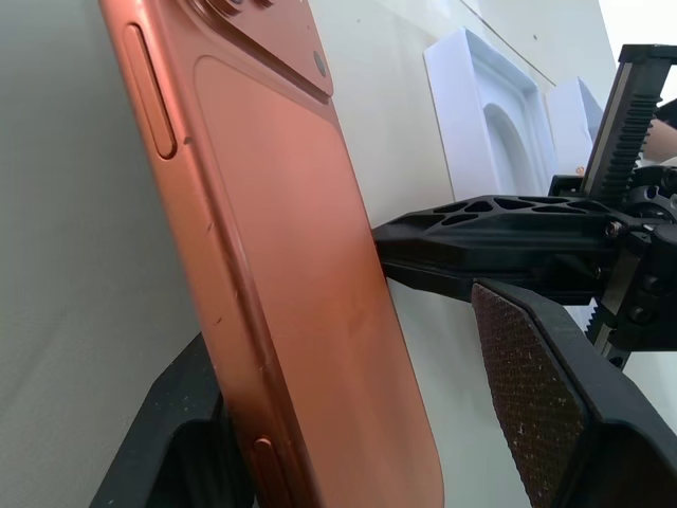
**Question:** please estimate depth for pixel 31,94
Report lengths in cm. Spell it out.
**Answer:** eight centimetres

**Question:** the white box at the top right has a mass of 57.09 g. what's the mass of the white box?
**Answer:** 57.09 g

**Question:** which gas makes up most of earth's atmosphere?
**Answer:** nitrogen

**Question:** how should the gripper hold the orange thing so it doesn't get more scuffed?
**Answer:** gently, by its sides, with soft pads

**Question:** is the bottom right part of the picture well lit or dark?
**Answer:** mostly dark

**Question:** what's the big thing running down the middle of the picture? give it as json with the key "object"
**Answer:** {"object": "phone"}

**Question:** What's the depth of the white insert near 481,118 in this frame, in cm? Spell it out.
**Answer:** nineteen centimetres

